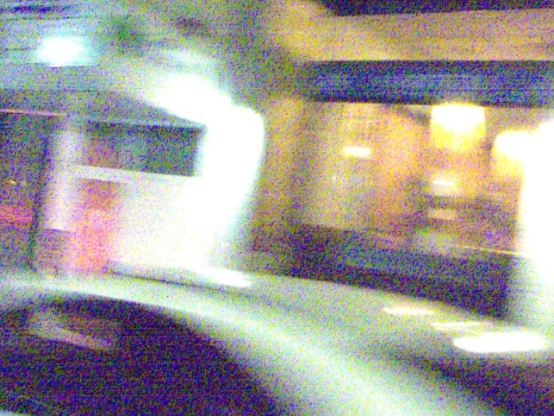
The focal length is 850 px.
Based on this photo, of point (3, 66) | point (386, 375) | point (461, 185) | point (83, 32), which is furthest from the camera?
point (461, 185)

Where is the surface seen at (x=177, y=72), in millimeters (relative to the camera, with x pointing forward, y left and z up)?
(9336, 1006, 1349)

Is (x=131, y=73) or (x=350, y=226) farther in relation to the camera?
(x=350, y=226)

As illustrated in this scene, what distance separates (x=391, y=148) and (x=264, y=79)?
113 inches

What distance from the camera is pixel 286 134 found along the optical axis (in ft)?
32.0

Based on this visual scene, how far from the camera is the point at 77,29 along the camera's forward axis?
592 centimetres

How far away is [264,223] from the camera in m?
9.74

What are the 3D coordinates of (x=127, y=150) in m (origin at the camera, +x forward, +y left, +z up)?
(10.81, 1.77, 0.64)

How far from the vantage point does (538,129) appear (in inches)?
588

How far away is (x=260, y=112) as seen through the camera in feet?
30.9

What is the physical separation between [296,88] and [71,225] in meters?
3.53

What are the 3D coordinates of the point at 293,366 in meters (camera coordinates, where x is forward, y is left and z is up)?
(2.11, -0.04, -0.38)

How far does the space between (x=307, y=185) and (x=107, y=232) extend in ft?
8.96

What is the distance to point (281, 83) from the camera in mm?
9650

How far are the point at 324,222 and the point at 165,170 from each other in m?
1.93

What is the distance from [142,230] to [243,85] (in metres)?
2.16

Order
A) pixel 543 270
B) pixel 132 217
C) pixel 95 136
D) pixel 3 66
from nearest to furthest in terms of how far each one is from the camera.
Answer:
pixel 543 270, pixel 3 66, pixel 132 217, pixel 95 136

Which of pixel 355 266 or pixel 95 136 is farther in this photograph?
pixel 95 136

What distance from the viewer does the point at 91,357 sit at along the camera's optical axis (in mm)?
2429

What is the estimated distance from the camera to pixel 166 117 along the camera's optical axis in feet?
31.8

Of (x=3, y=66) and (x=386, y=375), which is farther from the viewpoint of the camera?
(x=3, y=66)

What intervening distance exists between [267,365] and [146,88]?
23.4ft

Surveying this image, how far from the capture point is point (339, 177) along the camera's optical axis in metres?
10.5
